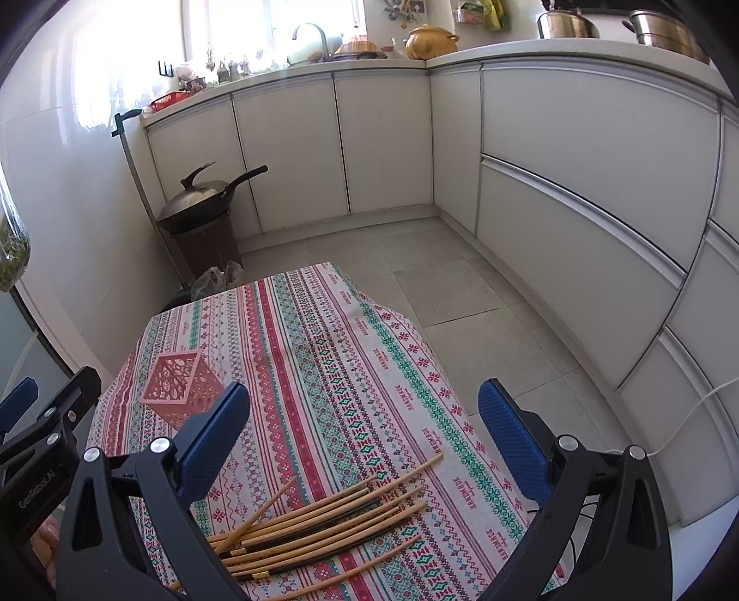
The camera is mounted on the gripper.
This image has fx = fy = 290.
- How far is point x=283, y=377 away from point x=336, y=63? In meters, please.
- 1.097 m.
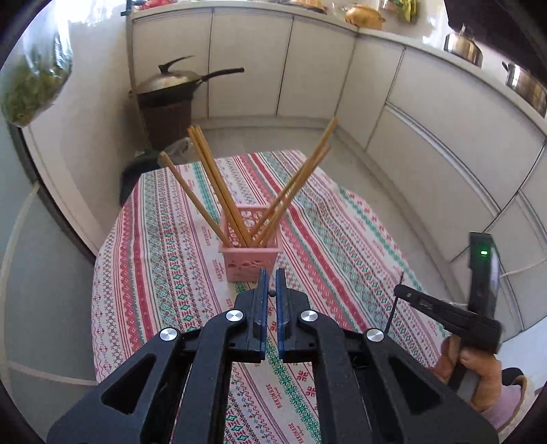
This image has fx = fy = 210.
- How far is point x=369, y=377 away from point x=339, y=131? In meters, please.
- 1.416 m.
